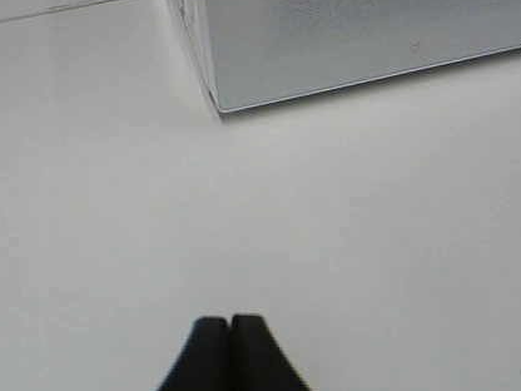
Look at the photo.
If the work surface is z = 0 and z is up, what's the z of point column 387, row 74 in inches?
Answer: It's 0.7 inches up.
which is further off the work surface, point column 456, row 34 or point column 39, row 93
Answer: It's point column 456, row 34.
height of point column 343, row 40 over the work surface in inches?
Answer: It's 2.5 inches up.
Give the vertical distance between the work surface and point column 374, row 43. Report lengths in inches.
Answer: It's 2.1 inches up.
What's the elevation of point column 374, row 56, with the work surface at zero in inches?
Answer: Its height is 1.6 inches.
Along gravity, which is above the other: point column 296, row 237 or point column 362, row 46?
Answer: Point column 362, row 46 is higher.
